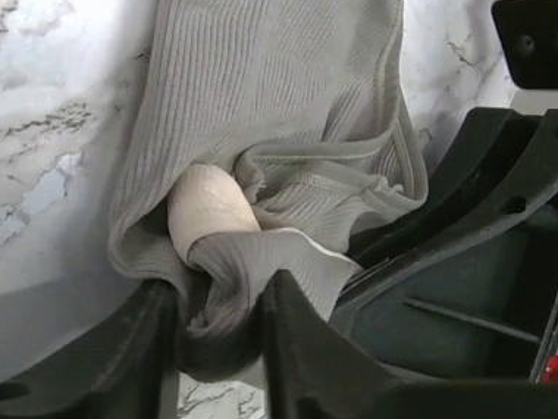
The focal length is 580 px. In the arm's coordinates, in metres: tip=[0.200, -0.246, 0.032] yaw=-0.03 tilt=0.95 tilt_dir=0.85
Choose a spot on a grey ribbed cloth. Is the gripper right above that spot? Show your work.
Grey ribbed cloth: pixel (275, 84)
Where the gripper would land: (222, 283)
Error right in the picture ~ 0.027 m
Error up in the picture ~ 0.051 m
Picture right, in the arm's axes = (cos(yaw), sin(yaw)) = (cos(-0.03), sin(-0.03)) = (1.000, -0.030)
Picture up, in the arm's axes = (-sin(yaw), cos(yaw)) = (0.030, 1.000)
Move = error right * picture right + error up * picture up = 0.027 * (1.000, -0.030) + 0.051 * (0.030, 1.000) = (0.029, 0.050) m
Target = tip + move = (0.200, -0.246) + (0.029, 0.050) = (0.229, -0.196) m
Length of the move = sqrt(0.029**2 + 0.050**2) = 0.058 m
Lined up (within 0.02 m)? 0.058 >= 0.02, so no
